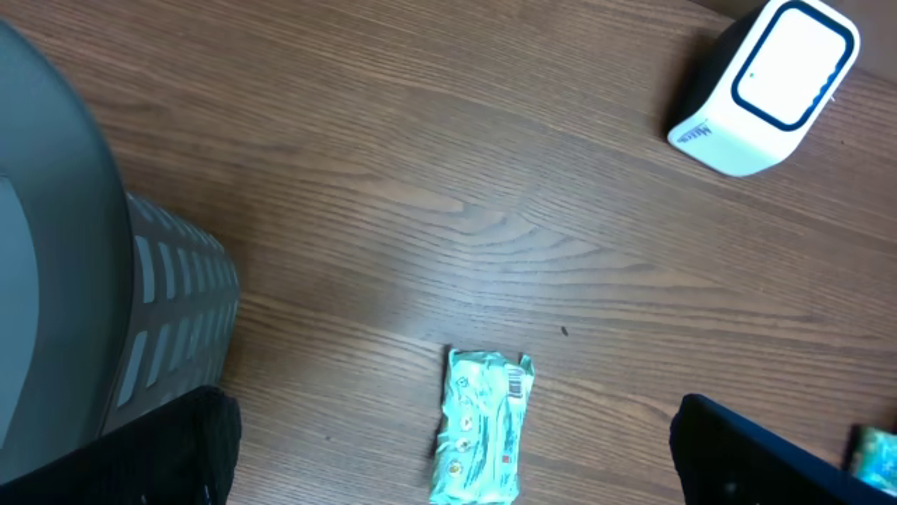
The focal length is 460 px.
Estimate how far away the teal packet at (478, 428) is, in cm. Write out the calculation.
Physical size ~ 6.4 cm
Edges: (442, 424), (520, 434)
Size in the image = sqrt((520 - 442)**2 + (434 - 424)**2) = 79 px
Distance = focal length * physical size / size in the image = 460 * 6.4 / 79 = 37.3 cm
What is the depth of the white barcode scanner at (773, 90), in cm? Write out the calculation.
Physical size ~ 10.2 cm
Edges: (712, 50), (815, 118)
Size in the image = sqrt((815 - 712)**2 + (118 - 50)**2) = 123 px
Distance = focal length * physical size / size in the image = 460 * 10.2 / 123 = 38.1 cm
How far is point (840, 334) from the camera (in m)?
0.452
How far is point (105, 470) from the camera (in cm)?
6.3
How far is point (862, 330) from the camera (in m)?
0.456
